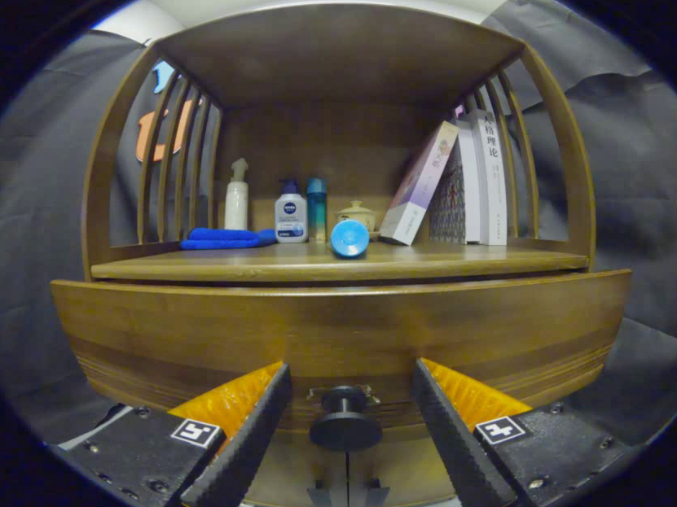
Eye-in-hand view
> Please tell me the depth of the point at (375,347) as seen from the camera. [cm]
13.9 cm
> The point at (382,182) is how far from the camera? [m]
0.556 m
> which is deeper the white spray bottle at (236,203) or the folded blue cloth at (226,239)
The white spray bottle
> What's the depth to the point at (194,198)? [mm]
453 mm
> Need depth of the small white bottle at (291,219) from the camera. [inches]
19.5 in
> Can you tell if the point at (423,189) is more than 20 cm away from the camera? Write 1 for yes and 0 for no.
1
